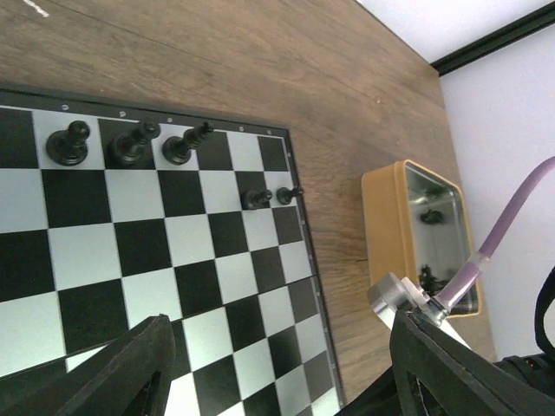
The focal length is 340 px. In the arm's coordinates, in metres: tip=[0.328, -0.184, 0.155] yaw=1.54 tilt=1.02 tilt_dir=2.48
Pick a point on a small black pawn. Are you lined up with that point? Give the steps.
Small black pawn: at (176, 149)
Spot straight below the gripper: (119, 330)
Error right in the picture ≈ 0.016 m
Error up in the picture ≈ 0.111 m
Picture right, in the arm's axes = (cos(yaw), sin(yaw)) = (cos(1.54), sin(1.54)) = (0.031, 1.000)
Picture up, in the arm's axes = (-sin(yaw), cos(yaw)) = (-1.000, 0.031)
Move = error right × picture right + error up × picture up = 0.016 × (0.031, 1.000) + 0.111 × (-1.000, 0.031) = (-0.111, 0.019) m
Goal = tip + move = (0.328, -0.184) + (-0.111, 0.019) = (0.217, -0.165) m
Distance to move = √((-0.111)² + 0.019²) = 0.113 m
Lined up (within 0.02 m)? 0.113 ≥ 0.02, so no
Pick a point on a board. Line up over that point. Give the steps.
Board: at (110, 244)
Spot straight below the gripper: (119, 330)
Error right in the picture ≈ -0.011 m
Error up in the picture ≈ 0.046 m
Picture right, in the arm's axes = (cos(yaw), sin(yaw)) = (cos(1.54), sin(1.54)) = (0.031, 1.000)
Picture up, in the arm's axes = (-sin(yaw), cos(yaw)) = (-1.000, 0.031)
Move = error right × picture right + error up × picture up = -0.011 × (0.031, 1.000) + 0.046 × (-1.000, 0.031) = (-0.046, -0.010) m
Goal = tip + move = (0.328, -0.184) + (-0.046, -0.010) = (0.282, -0.194) m
Distance to move = √((-0.046)² + (-0.010)²) = 0.047 m
Lined up before the move (within 0.02 m)? 0.047 ≥ 0.02, so no
